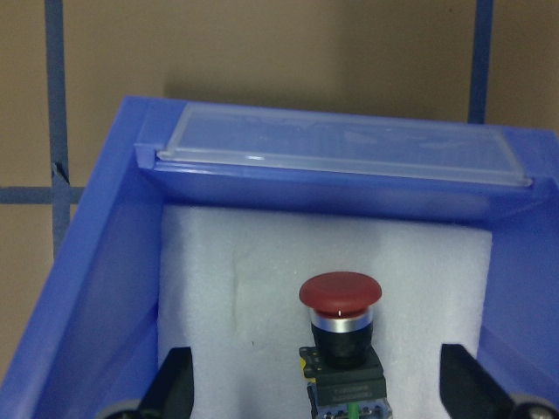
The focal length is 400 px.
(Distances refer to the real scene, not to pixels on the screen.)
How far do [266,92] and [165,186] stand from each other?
8.4 cm

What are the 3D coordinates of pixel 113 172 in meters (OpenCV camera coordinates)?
(-0.064, -0.015, 0.155)

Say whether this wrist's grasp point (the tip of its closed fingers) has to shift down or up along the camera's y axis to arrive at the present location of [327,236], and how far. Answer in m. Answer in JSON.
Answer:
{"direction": "up", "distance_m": 0.044}

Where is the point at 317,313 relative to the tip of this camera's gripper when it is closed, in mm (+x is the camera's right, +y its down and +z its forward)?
(4, -10, 25)

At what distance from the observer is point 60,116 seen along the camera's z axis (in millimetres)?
227

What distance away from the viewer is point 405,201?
19.0 centimetres

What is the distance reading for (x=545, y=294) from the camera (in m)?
0.17

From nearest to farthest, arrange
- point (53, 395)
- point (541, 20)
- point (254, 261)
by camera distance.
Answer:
point (53, 395) → point (254, 261) → point (541, 20)

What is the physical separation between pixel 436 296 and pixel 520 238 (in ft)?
0.17

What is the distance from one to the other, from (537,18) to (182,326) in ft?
0.86

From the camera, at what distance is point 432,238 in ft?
0.69

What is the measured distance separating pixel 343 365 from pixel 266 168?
0.320 ft

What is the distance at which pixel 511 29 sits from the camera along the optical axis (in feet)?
0.76

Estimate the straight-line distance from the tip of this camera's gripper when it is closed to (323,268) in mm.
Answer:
59

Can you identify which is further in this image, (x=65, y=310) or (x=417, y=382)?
(x=417, y=382)

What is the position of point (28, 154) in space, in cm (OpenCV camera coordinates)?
(-14.3, -3.2, 22.9)

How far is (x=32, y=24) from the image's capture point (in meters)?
0.22

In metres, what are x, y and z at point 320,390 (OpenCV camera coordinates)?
(0.018, 0.082, 0.185)

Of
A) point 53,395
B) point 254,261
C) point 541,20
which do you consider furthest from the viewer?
point 541,20

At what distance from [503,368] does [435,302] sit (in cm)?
4.3

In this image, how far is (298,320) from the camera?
8.40 inches

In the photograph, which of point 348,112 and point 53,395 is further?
point 348,112

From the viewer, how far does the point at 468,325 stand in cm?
21.7

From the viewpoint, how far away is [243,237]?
0.21m

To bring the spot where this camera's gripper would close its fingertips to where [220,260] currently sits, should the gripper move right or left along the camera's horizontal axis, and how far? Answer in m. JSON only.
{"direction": "left", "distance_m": 0.044}

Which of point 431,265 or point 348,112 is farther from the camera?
point 348,112

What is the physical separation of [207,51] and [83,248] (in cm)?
13.9
